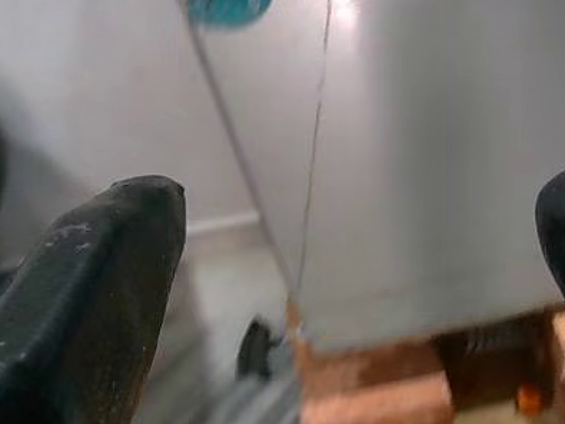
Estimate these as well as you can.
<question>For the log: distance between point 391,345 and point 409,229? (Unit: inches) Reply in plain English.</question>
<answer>The actual distance between point 391,345 and point 409,229 is close to 10.9 inches.</answer>
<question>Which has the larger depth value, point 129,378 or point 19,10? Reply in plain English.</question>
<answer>Ranking point 129,378 and point 19,10 by depth, the farther comes out as point 19,10.</answer>
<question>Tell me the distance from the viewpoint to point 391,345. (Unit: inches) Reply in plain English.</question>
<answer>In this image, the depth of point 391,345 is roughly 33.4 inches.</answer>
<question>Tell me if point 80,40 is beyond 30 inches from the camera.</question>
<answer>yes</answer>
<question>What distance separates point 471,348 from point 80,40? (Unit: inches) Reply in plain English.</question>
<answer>distance from point 471,348 to point 80,40 is roughly 32.4 inches</answer>
